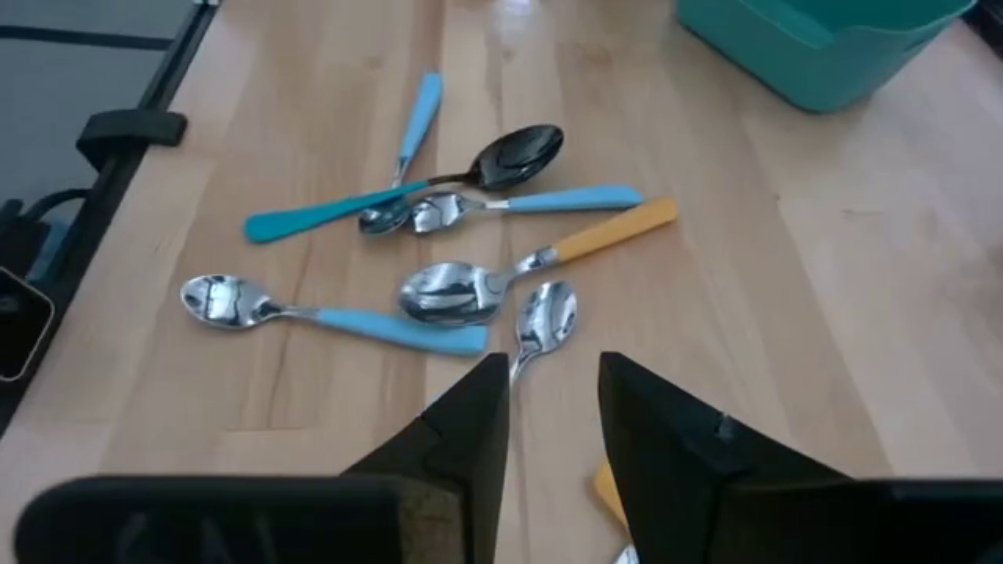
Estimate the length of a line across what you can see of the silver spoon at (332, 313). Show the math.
Real size ≈ 15.4 cm
Edge pixels: (181, 297), (486, 331)
Size in pixels = √((486 − 181)² + (331 − 297)²) = 307 px
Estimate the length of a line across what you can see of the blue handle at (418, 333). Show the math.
Real size ≈ 8.6 cm
Edge pixels: (318, 321), (484, 342)
Size in pixels = √((484 − 318)² + (342 − 321)²) = 167 px
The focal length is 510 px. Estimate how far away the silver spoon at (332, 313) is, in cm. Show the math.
Depth = focal length × real size / size in pixels = 510 × 15.4 / 307 = 25.6 cm
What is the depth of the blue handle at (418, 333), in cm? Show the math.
Depth = focal length × real size / size in pixels = 510 × 8.6 / 167 = 26.3 cm
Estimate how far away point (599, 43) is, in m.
0.436
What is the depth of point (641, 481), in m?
0.082
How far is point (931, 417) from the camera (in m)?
0.271
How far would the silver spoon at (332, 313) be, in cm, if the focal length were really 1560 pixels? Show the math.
Depth = focal length × real size / size in pixels = 1560 × 15.4 / 307 = 78.3 cm
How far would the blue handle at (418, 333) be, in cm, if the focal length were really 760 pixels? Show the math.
Depth = focal length × real size / size in pixels = 760 × 8.6 / 167 = 39.1 cm
